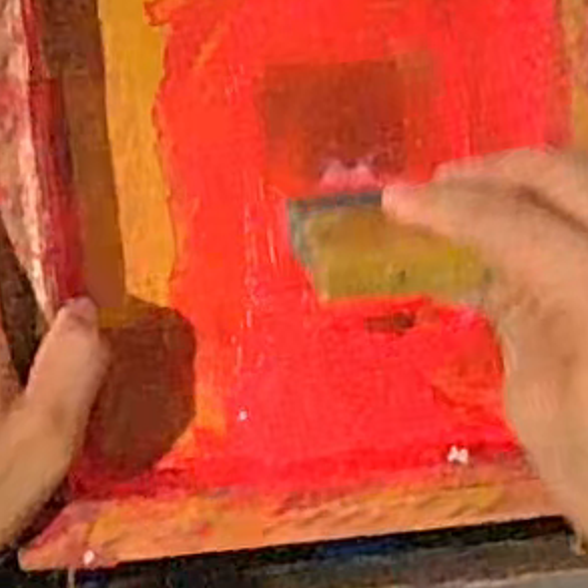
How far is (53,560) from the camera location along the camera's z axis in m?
0.42

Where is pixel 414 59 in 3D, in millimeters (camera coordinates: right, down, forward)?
(49, -95, 479)

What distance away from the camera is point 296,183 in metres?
0.48

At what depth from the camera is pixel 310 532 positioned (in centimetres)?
43.7

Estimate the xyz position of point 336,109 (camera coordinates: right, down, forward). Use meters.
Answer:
(0.017, -0.075, 0.481)

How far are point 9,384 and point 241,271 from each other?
0.12m

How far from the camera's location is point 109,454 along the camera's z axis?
0.47 metres

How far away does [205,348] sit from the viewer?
1.562 feet

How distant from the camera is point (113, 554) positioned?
1.406 ft

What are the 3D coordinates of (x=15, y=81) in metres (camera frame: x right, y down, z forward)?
(-0.100, -0.077, 0.423)

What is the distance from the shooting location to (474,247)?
13.85 inches

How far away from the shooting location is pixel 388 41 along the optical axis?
1.570 feet

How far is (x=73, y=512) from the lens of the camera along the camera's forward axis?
0.43 metres

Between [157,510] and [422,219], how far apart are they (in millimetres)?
151

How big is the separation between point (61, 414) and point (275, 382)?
4.25 inches
